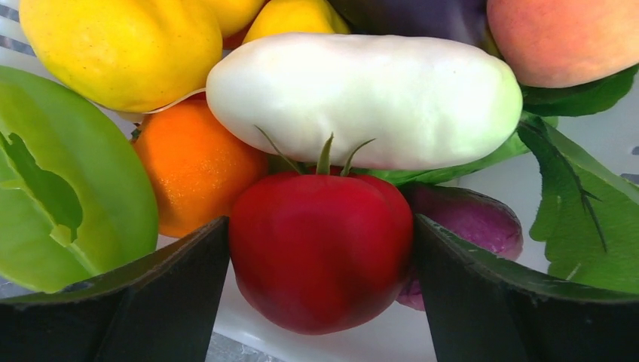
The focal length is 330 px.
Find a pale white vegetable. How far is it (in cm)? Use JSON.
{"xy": [418, 93], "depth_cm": 12.0}
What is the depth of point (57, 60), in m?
0.122
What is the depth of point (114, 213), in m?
0.119
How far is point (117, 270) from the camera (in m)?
0.087
